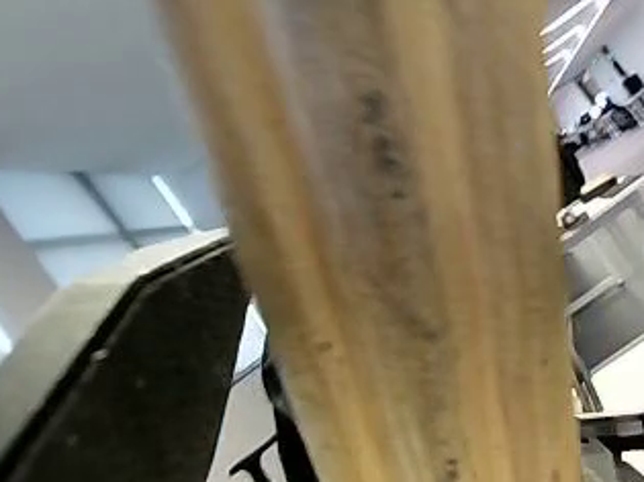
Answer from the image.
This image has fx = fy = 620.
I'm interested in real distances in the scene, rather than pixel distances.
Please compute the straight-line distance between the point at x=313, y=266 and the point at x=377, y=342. That's roughly 0.5in.
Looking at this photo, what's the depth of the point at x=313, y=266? The camera is 2.9in from the point at x=313, y=266.
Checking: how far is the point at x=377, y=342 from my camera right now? That's 2.9in.
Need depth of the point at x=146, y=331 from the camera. 2.8in from the camera.
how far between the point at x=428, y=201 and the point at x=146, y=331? approx 1.3in
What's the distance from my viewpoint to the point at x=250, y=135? 2.7in.
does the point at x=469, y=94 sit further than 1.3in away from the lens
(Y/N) Y
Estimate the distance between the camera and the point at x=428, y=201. Depth: 2.7in.
